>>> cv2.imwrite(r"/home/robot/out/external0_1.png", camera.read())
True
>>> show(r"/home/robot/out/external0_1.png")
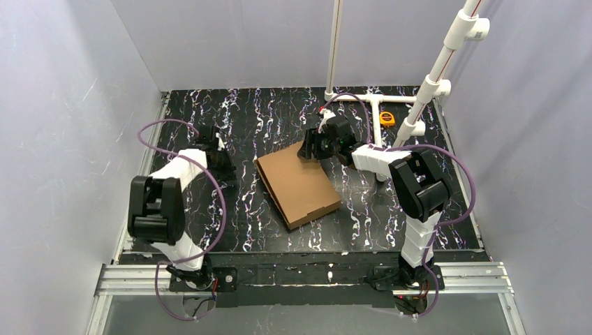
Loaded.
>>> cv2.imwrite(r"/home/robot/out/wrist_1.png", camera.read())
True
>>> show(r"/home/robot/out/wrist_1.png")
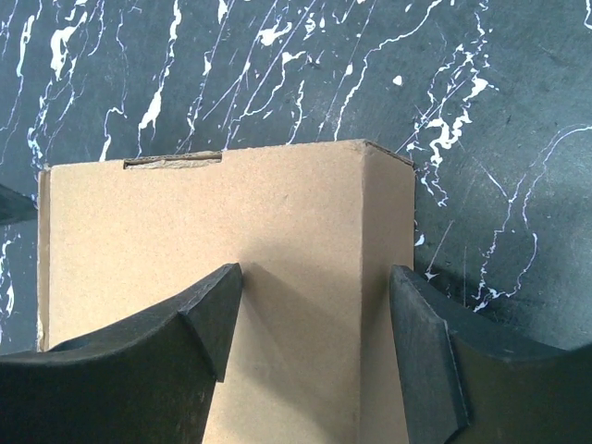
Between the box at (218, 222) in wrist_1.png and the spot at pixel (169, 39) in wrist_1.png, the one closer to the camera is the box at (218, 222) in wrist_1.png.
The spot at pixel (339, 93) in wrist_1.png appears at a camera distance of 20 centimeters.
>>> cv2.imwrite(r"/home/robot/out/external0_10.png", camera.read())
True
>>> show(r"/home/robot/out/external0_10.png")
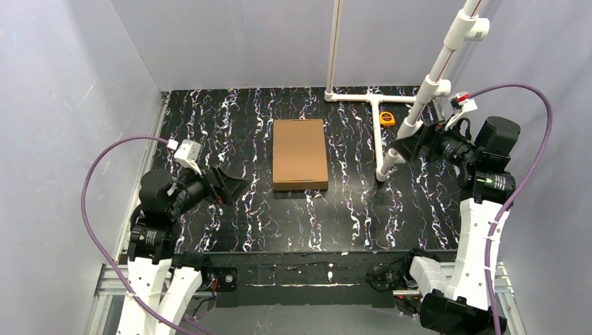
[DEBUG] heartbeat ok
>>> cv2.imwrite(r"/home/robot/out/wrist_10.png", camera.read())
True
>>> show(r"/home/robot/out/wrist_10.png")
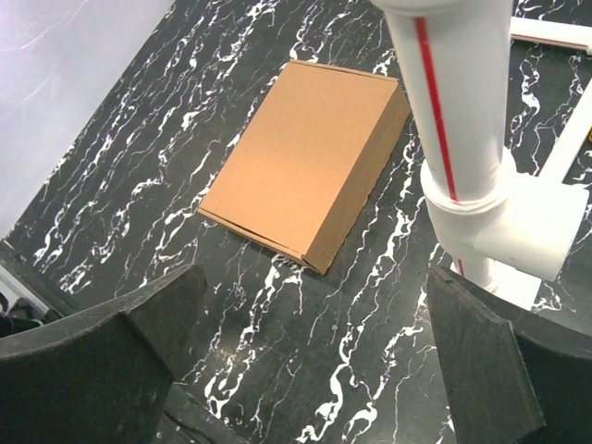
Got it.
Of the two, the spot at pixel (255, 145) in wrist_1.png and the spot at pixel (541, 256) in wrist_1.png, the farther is the spot at pixel (255, 145) in wrist_1.png.
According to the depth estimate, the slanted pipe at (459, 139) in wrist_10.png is 10 centimeters from the camera.
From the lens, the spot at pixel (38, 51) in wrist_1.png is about 35 centimeters away.
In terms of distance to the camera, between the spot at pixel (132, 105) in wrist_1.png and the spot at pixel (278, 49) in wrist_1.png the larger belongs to the spot at pixel (132, 105) in wrist_1.png.
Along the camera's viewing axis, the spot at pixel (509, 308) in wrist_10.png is 9 centimeters out.
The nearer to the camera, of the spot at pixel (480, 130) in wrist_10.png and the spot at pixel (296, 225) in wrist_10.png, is the spot at pixel (480, 130) in wrist_10.png.
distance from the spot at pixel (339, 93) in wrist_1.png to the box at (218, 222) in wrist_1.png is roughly 9 centimeters
